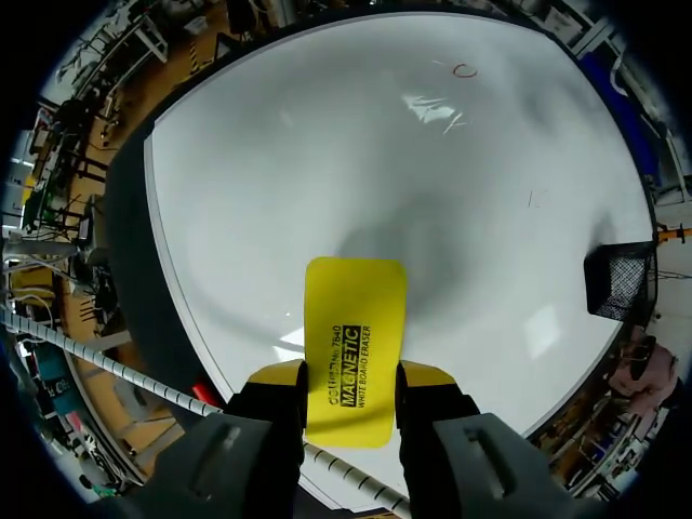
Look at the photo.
Between the eraser at (354, 346) and the spot at pixel (500, 260), the nearer to the camera turns out to be the eraser at (354, 346).
Relative to the camera, the spot at pixel (331, 123) sits at a depth of 16.7 centimeters.
Between the spot at pixel (497, 409) and the eraser at (354, 346), the distance is 19.6 centimeters.
From the lens, the spot at pixel (353, 228) is about 16.5 centimeters away.
